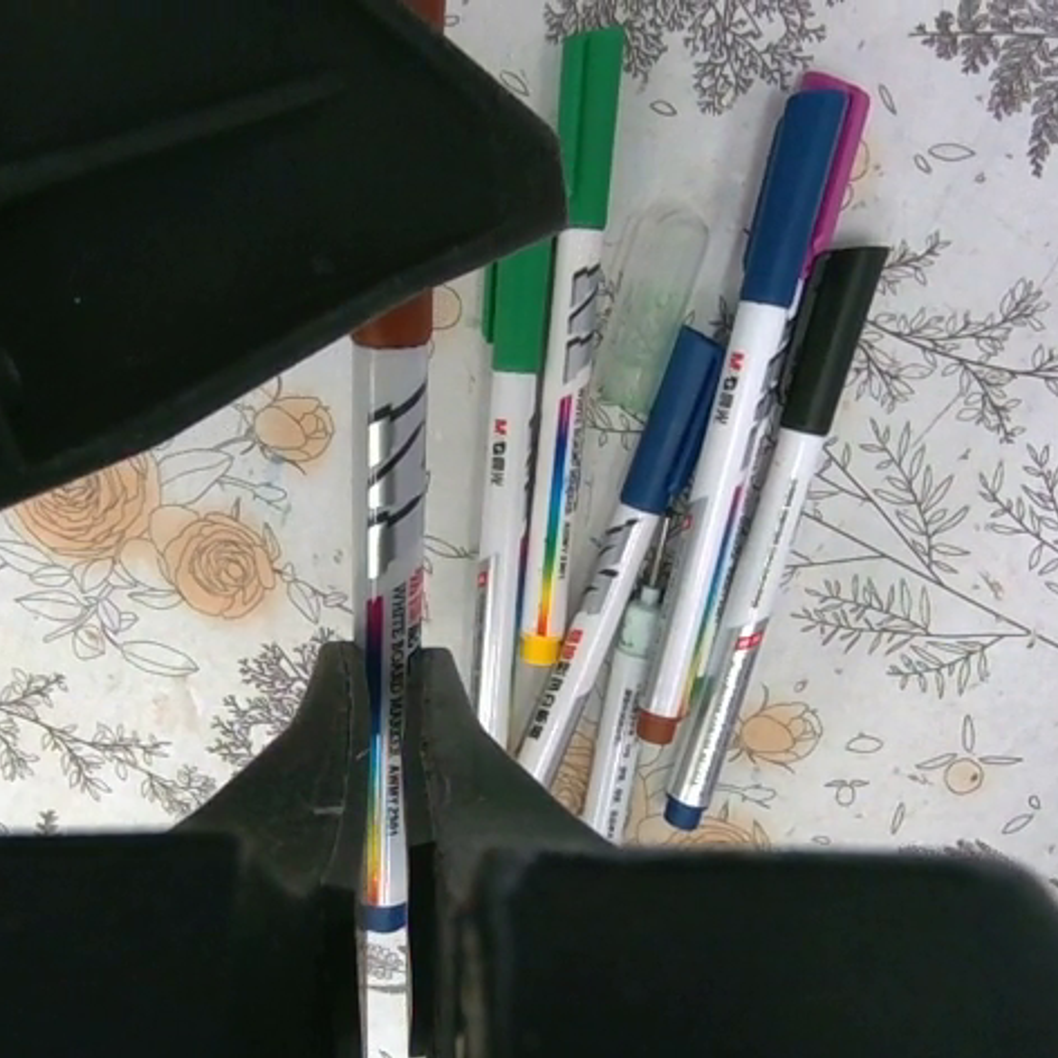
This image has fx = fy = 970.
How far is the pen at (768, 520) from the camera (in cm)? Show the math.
True span ≈ 13.8 cm
Opposite edges: (672, 823), (856, 249)
Span in the image = √((856 − 672)² + (823 − 249)²) = 603 px
Distance from the camera = focal length × true span / span in the image = 970 × 13.8 / 603 = 22.2 cm
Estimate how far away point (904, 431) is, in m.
0.220
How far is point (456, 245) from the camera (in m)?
0.115
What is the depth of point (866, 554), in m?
0.227
